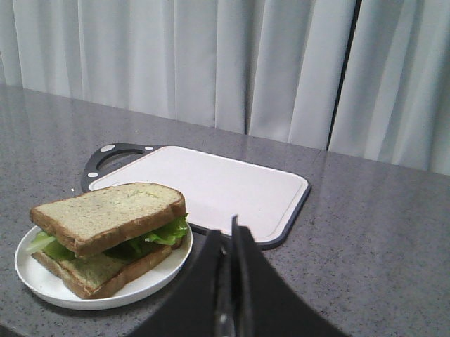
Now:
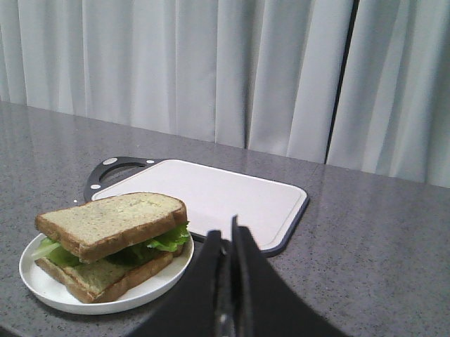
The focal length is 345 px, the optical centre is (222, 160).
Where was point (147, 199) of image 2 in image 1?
[145, 189]
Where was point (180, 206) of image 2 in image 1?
[178, 197]
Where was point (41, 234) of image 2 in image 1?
[36, 227]
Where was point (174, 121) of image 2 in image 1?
[173, 105]
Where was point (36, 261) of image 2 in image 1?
[32, 254]
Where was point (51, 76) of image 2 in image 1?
[47, 57]
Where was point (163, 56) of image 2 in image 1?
[161, 38]
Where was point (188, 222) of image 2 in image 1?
[186, 214]
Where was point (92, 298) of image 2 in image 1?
[89, 294]
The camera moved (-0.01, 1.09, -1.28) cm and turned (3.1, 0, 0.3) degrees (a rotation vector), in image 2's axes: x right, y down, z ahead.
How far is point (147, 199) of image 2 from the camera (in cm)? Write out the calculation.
Same point in image 1: (145, 189)
Lens distortion: small
Without the rotation = (145, 189) rotated by (-3.1, 0, -0.3) degrees = (145, 208)
Disparity in y = 208 - 199 = 9 px, too small to triangulate
Depth: about 43.4 cm
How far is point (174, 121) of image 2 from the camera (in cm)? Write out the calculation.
Same point in image 1: (173, 105)
Lens distortion: small
Without the rotation = (173, 105) rotated by (-3.1, 0, -0.3) degrees = (173, 124)
Disparity in y = 124 - 121 = 3 px, too small to triangulate
Depth: about 92.9 cm
